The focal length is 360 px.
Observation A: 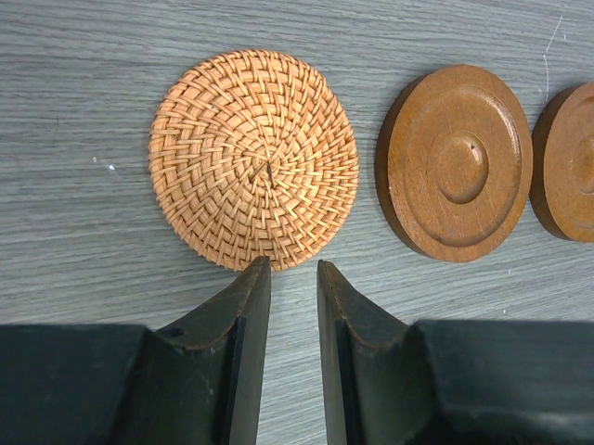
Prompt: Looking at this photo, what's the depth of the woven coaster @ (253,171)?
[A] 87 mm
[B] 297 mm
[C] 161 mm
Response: C

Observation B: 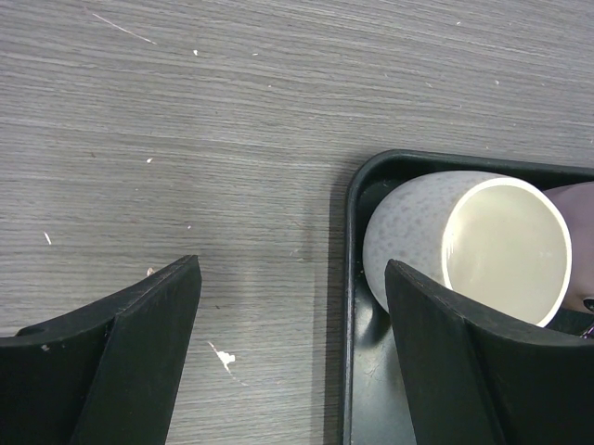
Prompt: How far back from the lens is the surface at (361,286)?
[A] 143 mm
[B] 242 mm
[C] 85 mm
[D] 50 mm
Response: B

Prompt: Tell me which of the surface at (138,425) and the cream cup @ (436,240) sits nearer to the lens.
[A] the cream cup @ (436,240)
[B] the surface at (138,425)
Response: B

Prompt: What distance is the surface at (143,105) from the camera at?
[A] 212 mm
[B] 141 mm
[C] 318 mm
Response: A

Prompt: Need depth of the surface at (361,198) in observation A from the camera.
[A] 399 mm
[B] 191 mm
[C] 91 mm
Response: B

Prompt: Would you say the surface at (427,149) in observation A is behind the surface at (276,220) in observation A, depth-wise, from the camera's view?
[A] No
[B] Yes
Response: B

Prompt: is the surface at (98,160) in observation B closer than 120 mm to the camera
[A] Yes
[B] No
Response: B

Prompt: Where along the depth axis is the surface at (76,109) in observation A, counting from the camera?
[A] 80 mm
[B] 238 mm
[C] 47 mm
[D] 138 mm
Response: D

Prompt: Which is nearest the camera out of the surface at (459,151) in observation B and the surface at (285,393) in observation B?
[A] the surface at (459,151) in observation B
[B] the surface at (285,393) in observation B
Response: B

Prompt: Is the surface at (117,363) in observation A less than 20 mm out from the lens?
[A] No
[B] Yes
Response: A

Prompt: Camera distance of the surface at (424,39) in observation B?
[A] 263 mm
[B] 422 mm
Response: A

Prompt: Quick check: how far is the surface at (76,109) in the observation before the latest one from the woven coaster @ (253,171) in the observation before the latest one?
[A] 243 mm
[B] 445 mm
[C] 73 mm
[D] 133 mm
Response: C

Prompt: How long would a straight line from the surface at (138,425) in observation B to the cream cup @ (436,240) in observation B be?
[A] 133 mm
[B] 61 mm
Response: A

